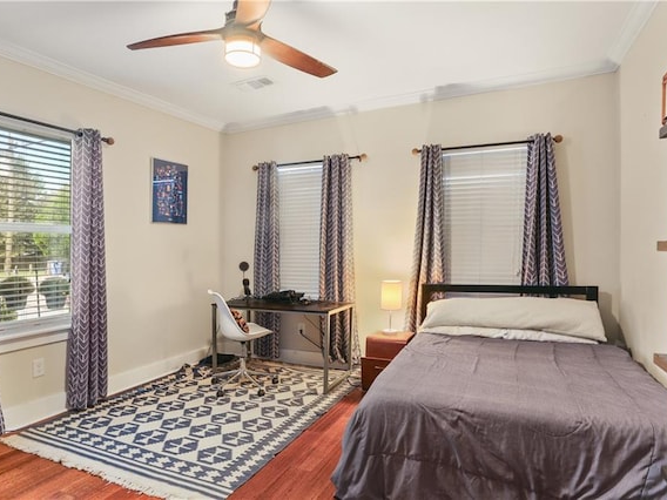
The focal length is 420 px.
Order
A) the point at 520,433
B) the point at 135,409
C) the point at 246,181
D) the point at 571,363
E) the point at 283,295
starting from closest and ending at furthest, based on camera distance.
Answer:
the point at 520,433, the point at 571,363, the point at 135,409, the point at 283,295, the point at 246,181

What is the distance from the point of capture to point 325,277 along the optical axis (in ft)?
13.6

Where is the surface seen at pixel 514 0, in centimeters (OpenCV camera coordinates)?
(101, -139, 236)

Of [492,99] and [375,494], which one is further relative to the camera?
[492,99]

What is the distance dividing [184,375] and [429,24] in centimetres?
355

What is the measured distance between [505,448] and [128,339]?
3173 millimetres

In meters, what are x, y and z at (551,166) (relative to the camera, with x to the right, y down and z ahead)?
(1.70, -0.66, 3.31)

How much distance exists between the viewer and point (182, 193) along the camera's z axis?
4.21m

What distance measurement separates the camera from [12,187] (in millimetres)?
2846

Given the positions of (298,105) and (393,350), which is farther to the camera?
(298,105)

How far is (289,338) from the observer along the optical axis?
4.44m

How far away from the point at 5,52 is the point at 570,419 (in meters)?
3.84

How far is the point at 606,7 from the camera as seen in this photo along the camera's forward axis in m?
2.47

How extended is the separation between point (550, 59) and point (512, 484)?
2884 mm

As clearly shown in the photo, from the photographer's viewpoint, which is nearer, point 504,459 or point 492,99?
point 504,459

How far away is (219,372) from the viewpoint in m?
4.01

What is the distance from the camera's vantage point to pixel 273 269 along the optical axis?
4.39 meters

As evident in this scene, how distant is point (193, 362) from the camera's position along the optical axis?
4323 millimetres

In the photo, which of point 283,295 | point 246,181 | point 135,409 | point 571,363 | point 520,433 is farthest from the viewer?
point 246,181

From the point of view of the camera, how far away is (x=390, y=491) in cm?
179

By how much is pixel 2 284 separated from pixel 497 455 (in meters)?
3.18

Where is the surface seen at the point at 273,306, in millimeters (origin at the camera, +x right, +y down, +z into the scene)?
(-551, 515, 3766)

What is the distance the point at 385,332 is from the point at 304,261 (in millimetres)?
1212
